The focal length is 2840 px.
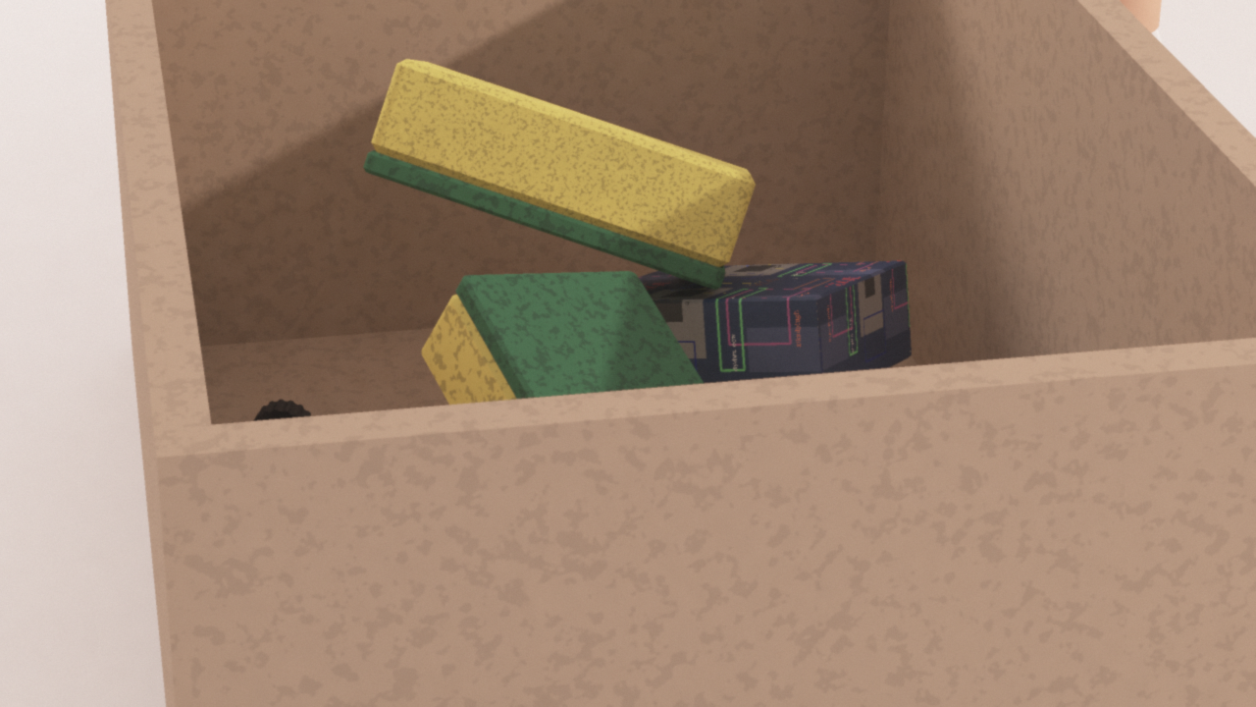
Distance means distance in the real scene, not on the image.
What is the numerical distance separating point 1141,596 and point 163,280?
0.698 ft

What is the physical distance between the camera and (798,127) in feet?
3.064

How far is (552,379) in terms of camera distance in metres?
0.694

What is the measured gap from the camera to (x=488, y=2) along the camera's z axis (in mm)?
893

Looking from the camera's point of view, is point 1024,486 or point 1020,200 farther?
point 1020,200

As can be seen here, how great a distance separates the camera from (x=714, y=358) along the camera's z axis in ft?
2.499

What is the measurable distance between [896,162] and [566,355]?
255 mm

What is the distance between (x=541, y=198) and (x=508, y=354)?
74 millimetres

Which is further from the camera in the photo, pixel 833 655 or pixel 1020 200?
pixel 1020 200

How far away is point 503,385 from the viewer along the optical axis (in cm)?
69.6

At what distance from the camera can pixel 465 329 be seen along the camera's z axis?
706 mm

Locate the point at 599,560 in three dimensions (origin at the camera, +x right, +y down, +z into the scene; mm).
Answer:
(-6, 40, 555)

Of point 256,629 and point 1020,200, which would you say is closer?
point 256,629

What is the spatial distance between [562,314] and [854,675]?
0.544 ft

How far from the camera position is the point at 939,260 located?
2.915 ft

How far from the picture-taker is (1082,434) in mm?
564

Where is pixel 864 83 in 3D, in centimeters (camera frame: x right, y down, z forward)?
(7.8, -8.8, 93.2)
